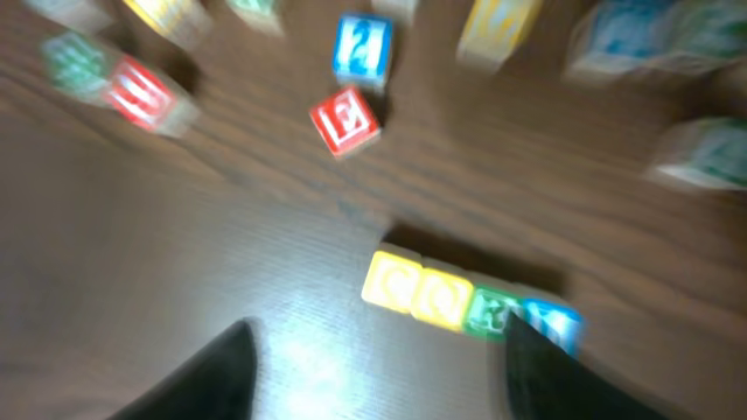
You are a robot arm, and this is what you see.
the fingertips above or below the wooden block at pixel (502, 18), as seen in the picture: below
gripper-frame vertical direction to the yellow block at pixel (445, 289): down
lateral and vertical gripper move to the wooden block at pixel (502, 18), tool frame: 69 millimeters to the right and 80 millimeters up
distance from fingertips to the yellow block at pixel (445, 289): 127 millimeters
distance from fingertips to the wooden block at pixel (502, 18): 185 millimeters
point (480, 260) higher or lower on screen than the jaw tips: higher
